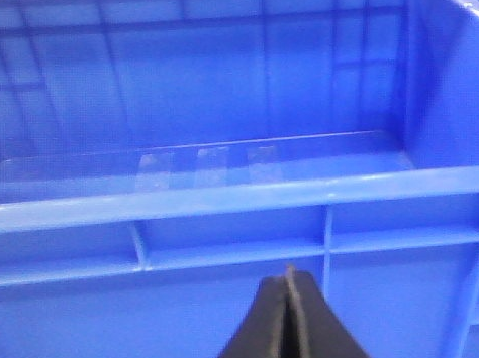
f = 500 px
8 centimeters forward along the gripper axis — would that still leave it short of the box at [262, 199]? no
